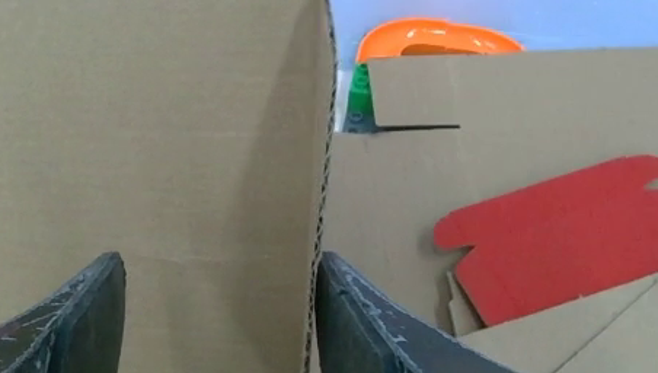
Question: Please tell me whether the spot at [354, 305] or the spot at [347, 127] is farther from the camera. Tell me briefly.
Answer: The more distant is the spot at [347, 127].

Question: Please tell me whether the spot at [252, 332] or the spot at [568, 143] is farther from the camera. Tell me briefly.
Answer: The more distant is the spot at [568, 143].

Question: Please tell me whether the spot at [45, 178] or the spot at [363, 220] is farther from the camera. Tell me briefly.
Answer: The more distant is the spot at [363, 220].

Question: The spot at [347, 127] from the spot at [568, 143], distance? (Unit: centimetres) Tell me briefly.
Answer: Best guess: 14.5 centimetres.

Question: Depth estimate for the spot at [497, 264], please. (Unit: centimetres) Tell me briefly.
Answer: It's 36.7 centimetres away.

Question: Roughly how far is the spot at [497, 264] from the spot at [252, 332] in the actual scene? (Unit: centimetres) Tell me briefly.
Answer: It's about 21.8 centimetres.

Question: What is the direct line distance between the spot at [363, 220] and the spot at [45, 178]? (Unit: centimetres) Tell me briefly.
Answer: My estimate is 24.7 centimetres.

